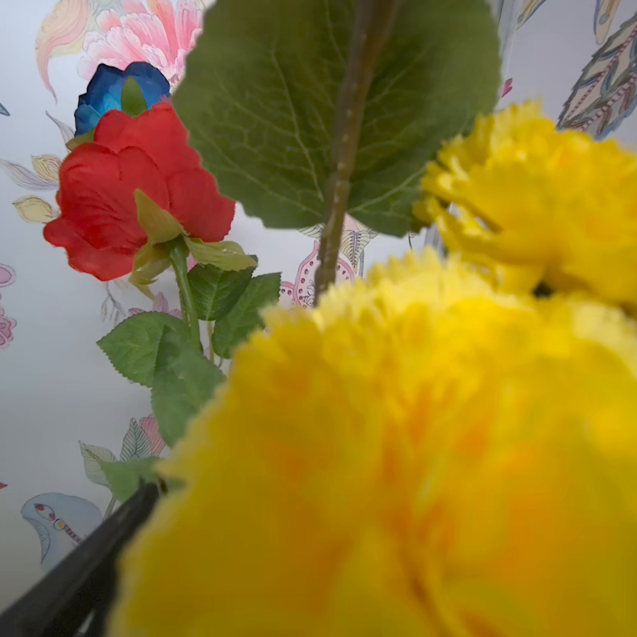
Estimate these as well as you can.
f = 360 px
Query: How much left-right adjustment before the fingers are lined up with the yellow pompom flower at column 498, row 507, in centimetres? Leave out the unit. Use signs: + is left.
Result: -2.4
